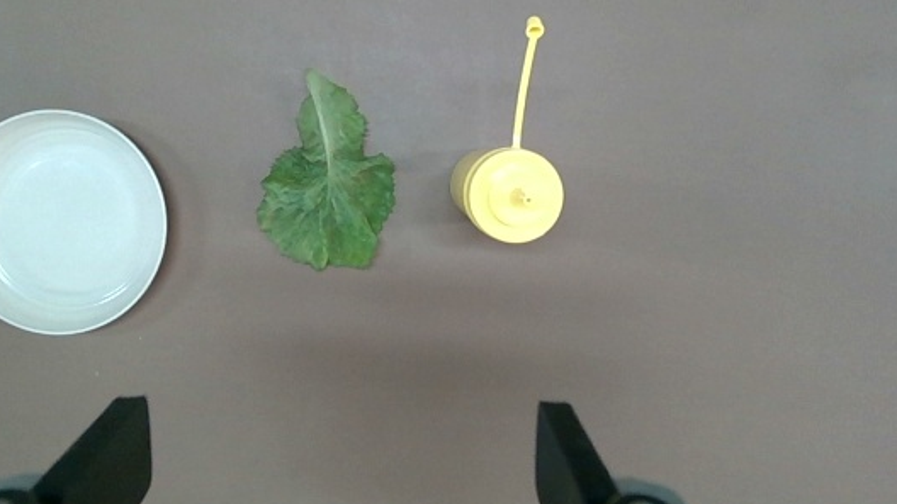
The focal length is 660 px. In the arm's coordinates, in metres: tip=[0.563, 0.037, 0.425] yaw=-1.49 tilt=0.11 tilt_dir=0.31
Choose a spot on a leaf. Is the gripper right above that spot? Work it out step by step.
Leaf: pixel (327, 206)
Going straight down, the gripper lands at: (388, 239)
Error right in the picture ≈ -0.054 m
Error up in the picture ≈ 0.032 m
Picture right, in the arm's axes = (cos(yaw), sin(yaw)) = (cos(-1.49), sin(-1.49)) = (0.081, -0.997)
Picture up, in the arm's axes = (-sin(yaw), cos(yaw)) = (0.997, 0.081)
Move = error right × picture right + error up × picture up = -0.054 × (0.081, -0.997) + 0.032 × (0.997, 0.081) = (0.028, 0.056) m
Goal = tip + move = (0.563, 0.037) + (0.028, 0.056) = (0.591, 0.093) m
Distance to move = √(0.028² + 0.056²) = 0.063 m
Lined up (within 0.02 m)? 0.063 ≥ 0.02, so no
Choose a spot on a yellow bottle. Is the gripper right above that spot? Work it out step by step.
Yellow bottle: pixel (508, 189)
Going straight down, the gripper lands at: (388, 239)
Error right in the picture ≈ 0.081 m
Error up in the picture ≈ 0.050 m
Picture right, in the arm's axes = (cos(yaw), sin(yaw)) = (cos(-1.49), sin(-1.49)) = (0.081, -0.997)
Picture up, in the arm's axes = (-sin(yaw), cos(yaw)) = (0.997, 0.081)
Move = error right × picture right + error up × picture up = 0.081 × (0.081, -0.997) + 0.050 × (0.997, 0.081) = (0.056, -0.077) m
Goal = tip + move = (0.563, 0.037) + (0.056, -0.077) = (0.619, -0.040) m
Distance to move = √(0.056² + (-0.077)²) = 0.095 m
Lined up (within 0.02 m)? 0.095 ≥ 0.02, so no
